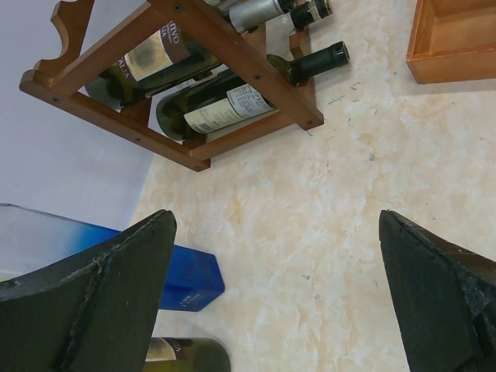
Prompt: Which side of the fingers is the wine rack at [53, 81] on, and how far over? Answer in a sentence.
Response: The off-center distance of the wine rack at [53, 81] from the gripper centerline is 242 mm to the left.

Prompt: Along the gripper's pointing direction, would the wine rack at [53, 81] lie beyond a 100 mm advance? Return a boolean.
Response: True

Prompt: Should the end effector go left or right so it's aligned with the wine bottle at [217, 102]? Answer in a sentence.
Response: Relative to the end effector, the wine bottle at [217, 102] falls on the left.

Prompt: Question for the scene: gripper goes 200 mm ahead in its facing direction — is the wine bottle at [217, 102] still beyond it? Return a boolean.
Response: True

